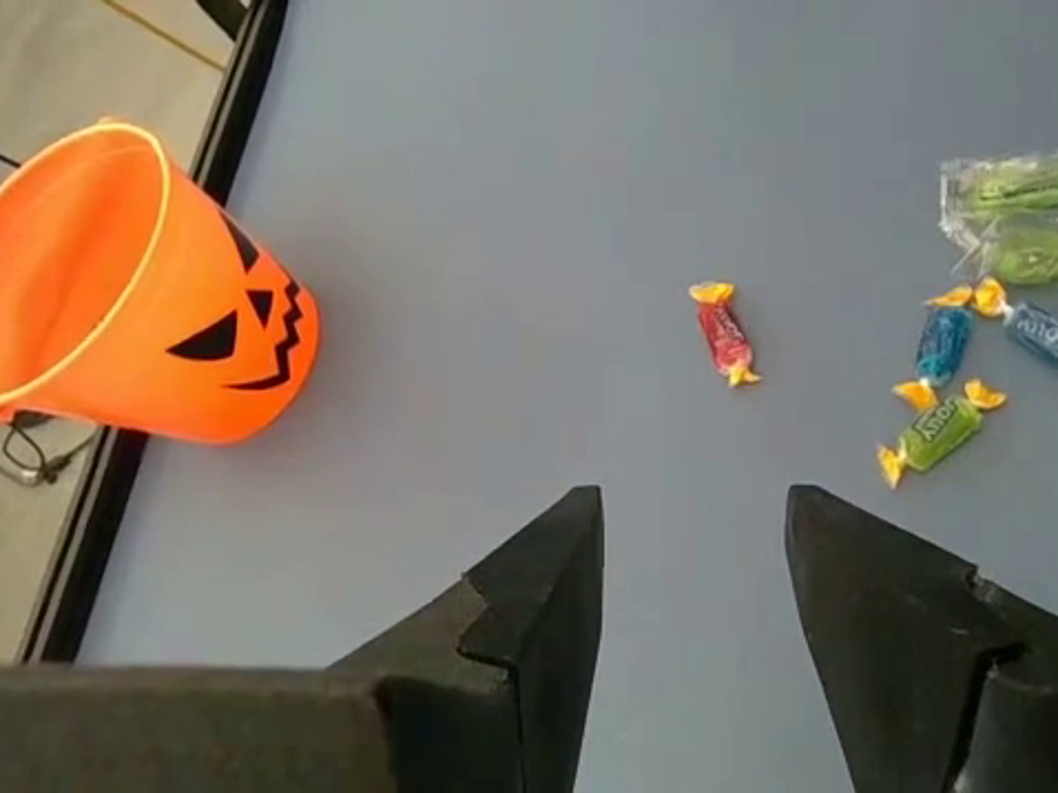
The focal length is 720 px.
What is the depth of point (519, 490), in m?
0.335
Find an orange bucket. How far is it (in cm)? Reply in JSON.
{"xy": [122, 320], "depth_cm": 29.9}
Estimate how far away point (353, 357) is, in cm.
39.9
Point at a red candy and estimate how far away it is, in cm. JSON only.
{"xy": [731, 353], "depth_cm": 31.4}
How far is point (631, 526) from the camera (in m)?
0.310
